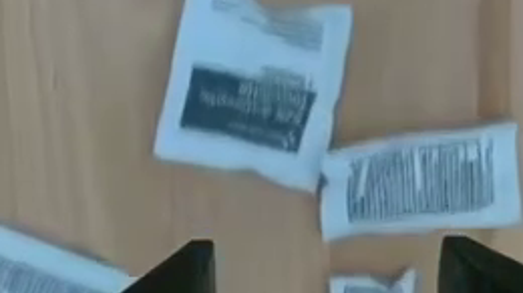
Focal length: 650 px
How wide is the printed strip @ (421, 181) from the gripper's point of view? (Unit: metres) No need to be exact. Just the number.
0.03
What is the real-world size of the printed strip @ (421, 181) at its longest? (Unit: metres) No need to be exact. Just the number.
0.06
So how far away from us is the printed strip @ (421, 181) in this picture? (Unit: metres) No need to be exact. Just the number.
0.20
